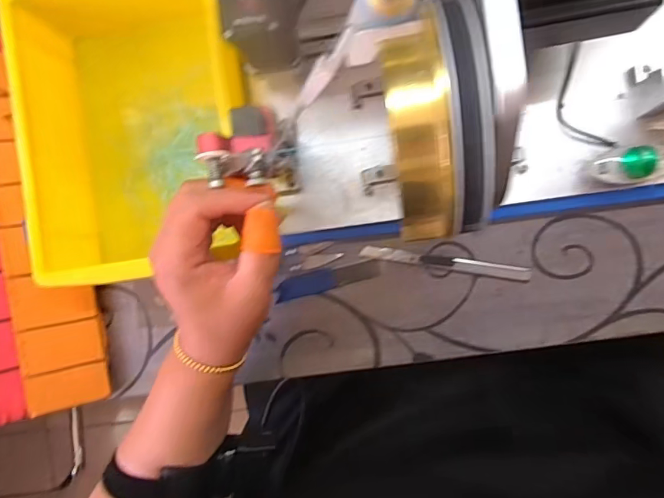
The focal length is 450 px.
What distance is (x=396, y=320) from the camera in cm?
39.3

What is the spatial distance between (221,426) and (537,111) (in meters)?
0.351

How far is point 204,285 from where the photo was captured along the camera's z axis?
0.275 metres

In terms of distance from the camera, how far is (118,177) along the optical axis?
444 millimetres

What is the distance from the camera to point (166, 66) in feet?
1.584

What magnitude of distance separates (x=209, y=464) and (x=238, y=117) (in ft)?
0.829

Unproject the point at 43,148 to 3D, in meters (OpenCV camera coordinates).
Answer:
(-0.237, -0.082, 0.378)

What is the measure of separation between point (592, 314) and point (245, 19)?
1.138 ft

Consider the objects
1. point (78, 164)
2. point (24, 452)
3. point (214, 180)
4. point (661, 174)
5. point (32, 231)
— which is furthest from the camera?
point (24, 452)

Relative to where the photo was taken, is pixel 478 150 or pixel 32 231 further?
pixel 32 231

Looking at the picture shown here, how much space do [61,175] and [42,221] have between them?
0.045 m

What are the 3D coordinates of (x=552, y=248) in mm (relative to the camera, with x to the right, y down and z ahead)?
(184, 0, 371)

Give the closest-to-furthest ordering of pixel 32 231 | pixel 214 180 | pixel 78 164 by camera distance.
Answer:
pixel 214 180 → pixel 32 231 → pixel 78 164

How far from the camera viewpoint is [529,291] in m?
0.374

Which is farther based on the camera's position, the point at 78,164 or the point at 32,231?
the point at 78,164

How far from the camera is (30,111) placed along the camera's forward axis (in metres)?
0.375

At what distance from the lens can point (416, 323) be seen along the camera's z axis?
0.390 metres

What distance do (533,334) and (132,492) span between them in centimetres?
33.5

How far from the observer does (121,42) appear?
448 millimetres

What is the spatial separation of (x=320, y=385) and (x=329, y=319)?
96 millimetres

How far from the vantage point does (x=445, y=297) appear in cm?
38.5

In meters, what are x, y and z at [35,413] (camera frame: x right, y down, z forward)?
(-0.267, 0.150, 0.414)

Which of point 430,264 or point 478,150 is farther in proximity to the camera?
point 430,264
